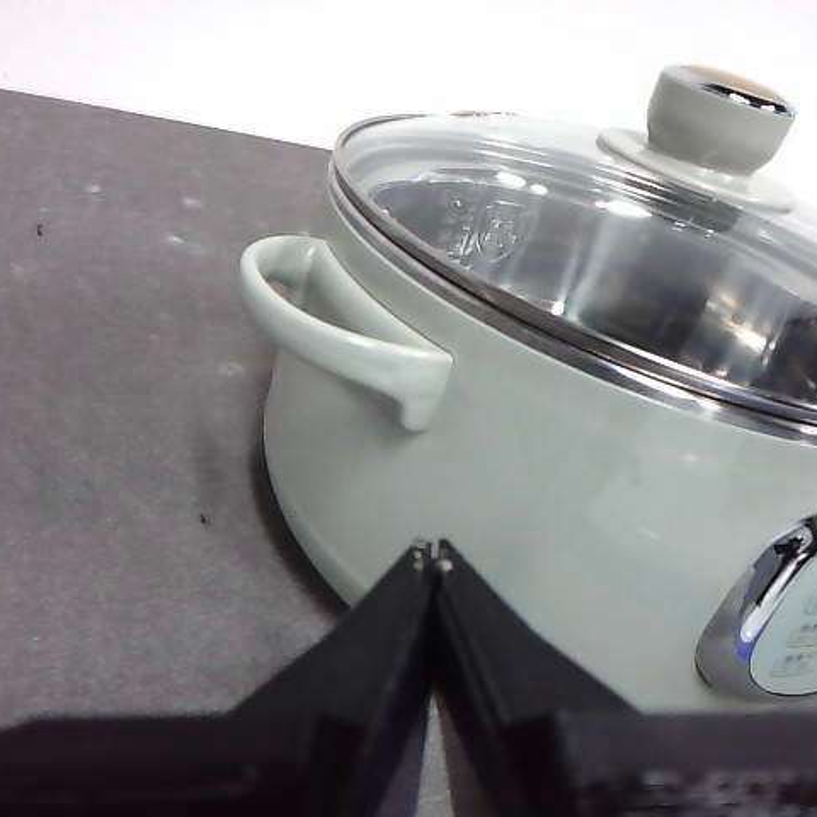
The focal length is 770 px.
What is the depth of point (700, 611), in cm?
21.1
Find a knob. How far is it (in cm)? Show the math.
Pixel: (715, 119)
Edges: (652, 100), (782, 140)
Size in the image = √((782 - 652)² + (140 - 100)²) = 136 px
Actual size ≈ 4.3 cm
Depth = focal length · actual size / size in the image = 770 · 4.3 / 136 = 24.3 cm
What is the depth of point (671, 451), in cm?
19.1
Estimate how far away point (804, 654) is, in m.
0.221
